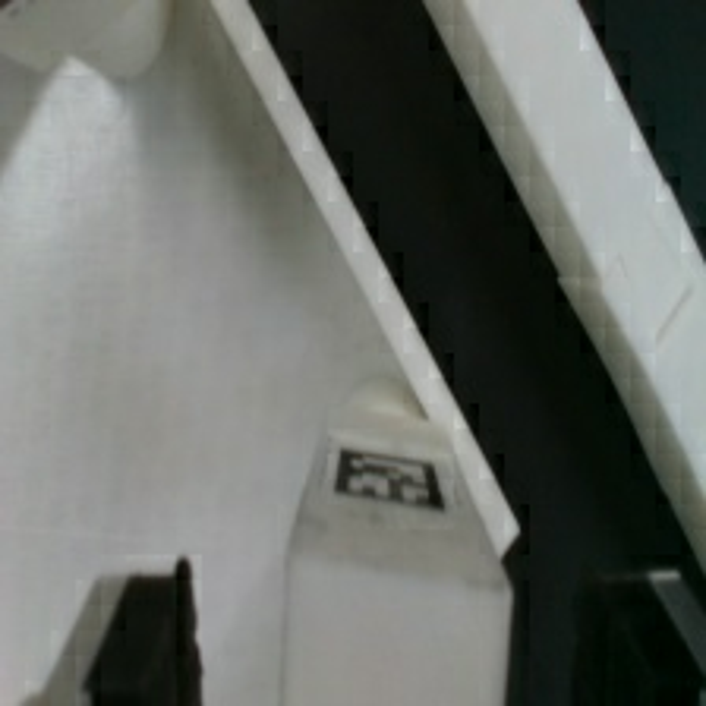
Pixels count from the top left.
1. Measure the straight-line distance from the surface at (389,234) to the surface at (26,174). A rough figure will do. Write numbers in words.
one hundred fourteen millimetres
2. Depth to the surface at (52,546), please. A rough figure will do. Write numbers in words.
one hundred sixty-four millimetres
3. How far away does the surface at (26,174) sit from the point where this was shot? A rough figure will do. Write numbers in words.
one hundred fifty-seven millimetres
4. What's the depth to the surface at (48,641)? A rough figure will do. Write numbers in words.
one hundred sixty-six millimetres
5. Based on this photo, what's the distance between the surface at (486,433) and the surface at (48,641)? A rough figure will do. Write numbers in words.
one hundred forty-nine millimetres
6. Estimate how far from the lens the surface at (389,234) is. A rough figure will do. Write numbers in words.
one hundred fifty-two millimetres
